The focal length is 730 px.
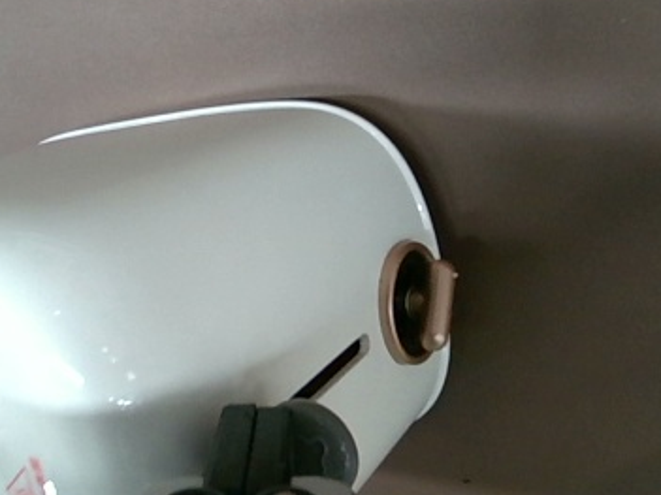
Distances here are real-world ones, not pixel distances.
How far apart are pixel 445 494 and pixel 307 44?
195 millimetres

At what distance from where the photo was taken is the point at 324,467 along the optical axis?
153 mm

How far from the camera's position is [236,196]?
0.195 metres

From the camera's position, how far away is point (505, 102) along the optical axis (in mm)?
245

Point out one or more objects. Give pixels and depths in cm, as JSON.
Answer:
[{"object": "tan round dial", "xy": [419, 302], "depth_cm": 23.6}, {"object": "grey round toaster button", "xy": [324, 443], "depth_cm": 15.4}]

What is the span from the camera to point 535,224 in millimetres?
255

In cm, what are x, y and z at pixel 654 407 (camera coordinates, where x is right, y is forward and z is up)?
(11.1, 25.6, -5.4)

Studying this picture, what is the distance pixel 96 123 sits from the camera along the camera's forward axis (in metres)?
0.347

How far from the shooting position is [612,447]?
26.9cm

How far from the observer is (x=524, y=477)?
0.292 metres

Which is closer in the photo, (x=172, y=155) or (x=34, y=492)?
(x=34, y=492)

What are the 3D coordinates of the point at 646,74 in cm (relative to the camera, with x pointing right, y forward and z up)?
(9.7, 22.1, 5.3)

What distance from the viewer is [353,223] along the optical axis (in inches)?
8.69

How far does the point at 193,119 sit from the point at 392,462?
17.0cm

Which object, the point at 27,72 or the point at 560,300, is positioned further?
the point at 27,72

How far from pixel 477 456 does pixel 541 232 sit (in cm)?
10.1

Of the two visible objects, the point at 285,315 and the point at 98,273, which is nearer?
the point at 98,273

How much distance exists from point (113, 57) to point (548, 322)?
0.728ft
